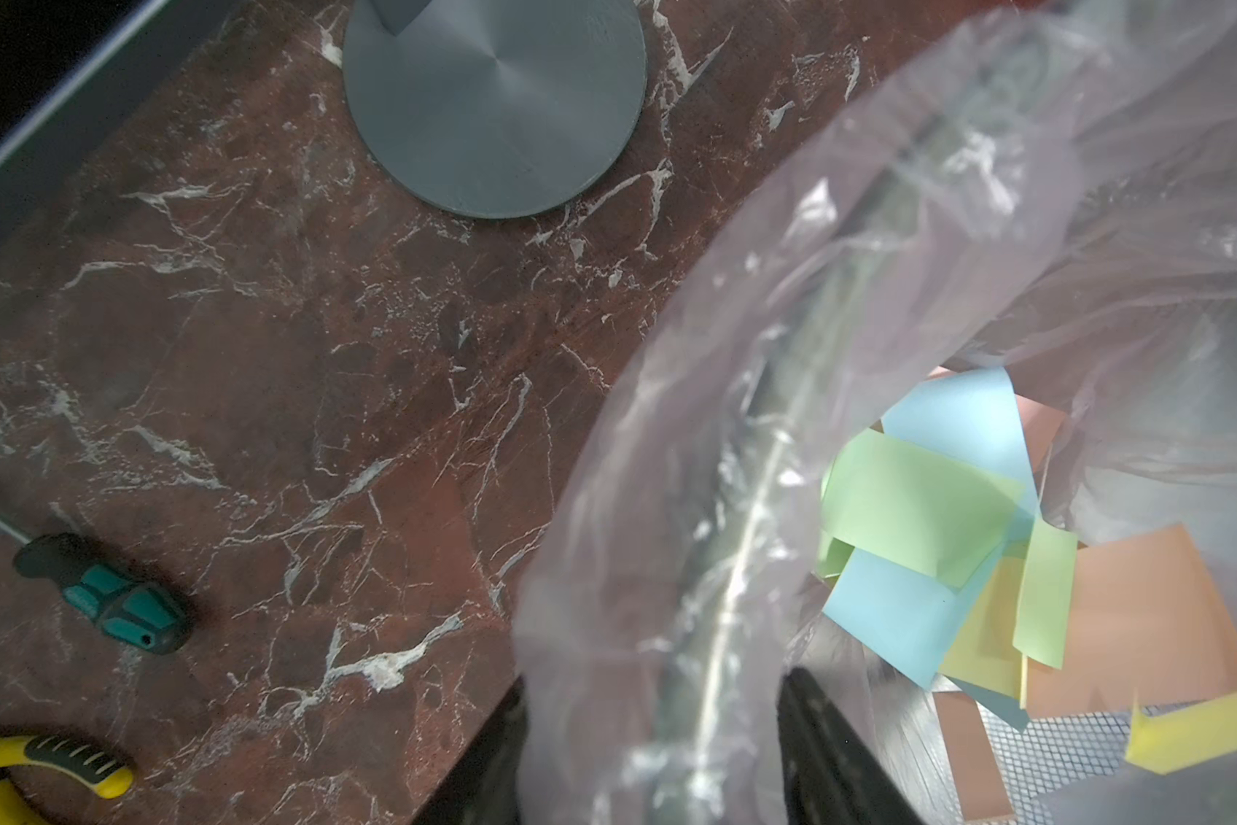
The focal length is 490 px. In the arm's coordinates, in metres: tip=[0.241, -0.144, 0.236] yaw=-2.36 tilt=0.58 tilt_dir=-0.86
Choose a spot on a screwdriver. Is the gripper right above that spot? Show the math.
Screwdriver: pixel (108, 597)
Going straight down, the gripper lands at: (645, 532)
Offset right in the image ≈ -0.308 m
Offset up in the image ≈ -0.029 m
Image right, in the arm's axes = (cos(yaw), sin(yaw)) = (cos(-2.36), sin(-2.36)) = (-0.710, -0.704)
Image up, in the arm's axes = (-sin(yaw), cos(yaw)) = (0.704, -0.710)
Move = offset right × image right + offset up × image up = -0.308 × (-0.710, -0.704) + (-0.029) × (0.704, -0.710) = (0.198, 0.237) m
Target = tip + move = (0.241, -0.144) + (0.198, 0.237) = (0.439, 0.093) m
Length of the move = √(0.198² + 0.237²) = 0.309 m
Lined up (within 0.02 m)? 0.309 ≥ 0.02, so no
